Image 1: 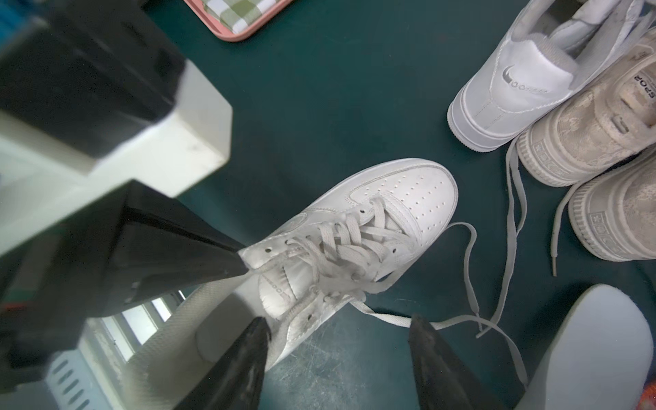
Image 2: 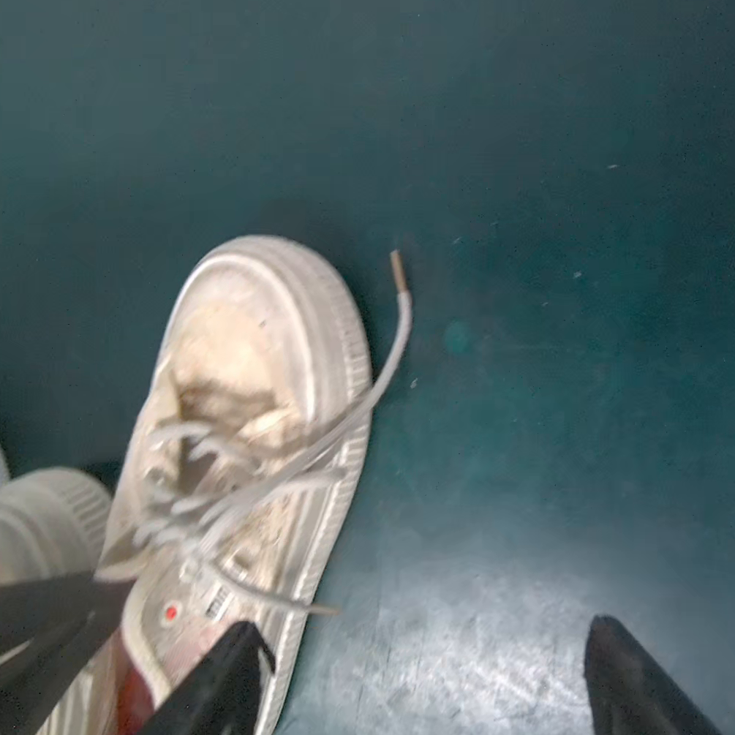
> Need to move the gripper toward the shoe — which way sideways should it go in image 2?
Left.
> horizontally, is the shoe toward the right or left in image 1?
Right.
